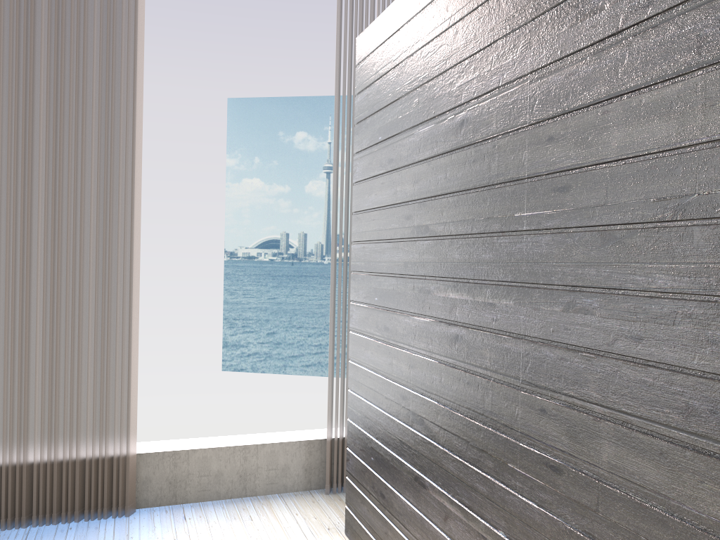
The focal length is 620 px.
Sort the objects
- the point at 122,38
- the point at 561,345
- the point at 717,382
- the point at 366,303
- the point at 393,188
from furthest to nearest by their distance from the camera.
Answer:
the point at 122,38
the point at 366,303
the point at 393,188
the point at 561,345
the point at 717,382

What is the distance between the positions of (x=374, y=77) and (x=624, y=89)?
1.40m

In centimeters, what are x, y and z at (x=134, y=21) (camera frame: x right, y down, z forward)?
(-101, -112, 280)

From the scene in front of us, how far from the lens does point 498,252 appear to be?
1.61 meters

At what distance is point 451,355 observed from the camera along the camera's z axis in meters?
1.84

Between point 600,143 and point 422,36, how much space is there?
99 centimetres

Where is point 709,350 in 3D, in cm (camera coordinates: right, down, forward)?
(57, 13, 102)

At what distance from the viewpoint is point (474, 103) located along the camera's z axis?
1.74 metres

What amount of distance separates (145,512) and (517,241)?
2270mm

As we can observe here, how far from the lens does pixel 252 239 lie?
33.3 metres

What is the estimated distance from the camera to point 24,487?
8.80 feet

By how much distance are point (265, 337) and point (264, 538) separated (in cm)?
3104

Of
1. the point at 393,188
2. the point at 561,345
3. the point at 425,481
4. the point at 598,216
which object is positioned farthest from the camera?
the point at 393,188

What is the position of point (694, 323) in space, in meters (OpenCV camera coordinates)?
(0.56, 0.09, 1.04)

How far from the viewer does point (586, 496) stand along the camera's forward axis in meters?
1.28

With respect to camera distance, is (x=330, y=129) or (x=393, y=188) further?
(x=330, y=129)

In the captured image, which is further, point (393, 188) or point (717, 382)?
point (393, 188)

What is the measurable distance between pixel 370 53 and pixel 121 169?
122cm

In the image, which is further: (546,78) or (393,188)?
(393,188)

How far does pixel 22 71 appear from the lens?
2.67 meters

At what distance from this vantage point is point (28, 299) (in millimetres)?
2670

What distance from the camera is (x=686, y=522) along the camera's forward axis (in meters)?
1.06

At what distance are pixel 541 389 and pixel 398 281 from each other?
86 centimetres
